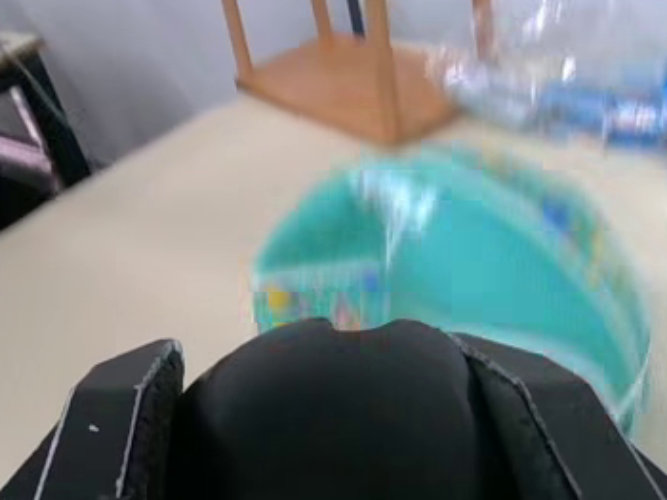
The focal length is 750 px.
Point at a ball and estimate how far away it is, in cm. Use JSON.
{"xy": [467, 249], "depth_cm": 29.4}
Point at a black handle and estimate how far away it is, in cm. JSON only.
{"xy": [323, 493], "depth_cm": 6.9}
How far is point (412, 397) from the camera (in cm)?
7.6
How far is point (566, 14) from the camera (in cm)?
61.6
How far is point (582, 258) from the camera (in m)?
0.28
